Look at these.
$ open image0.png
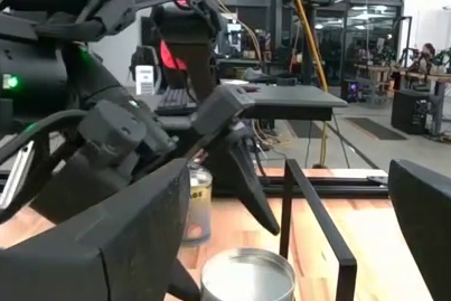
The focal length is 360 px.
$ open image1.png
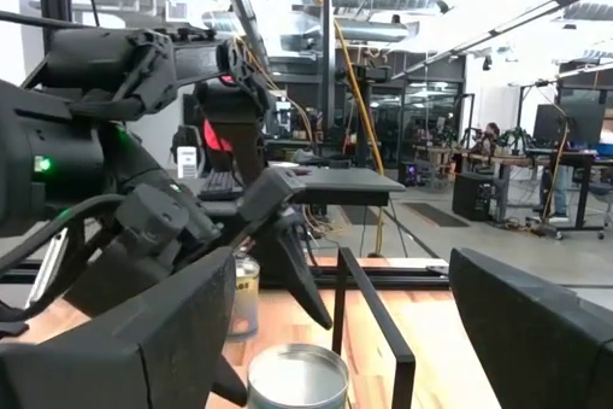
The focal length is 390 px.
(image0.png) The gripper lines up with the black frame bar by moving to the right.
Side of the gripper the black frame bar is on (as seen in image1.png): right
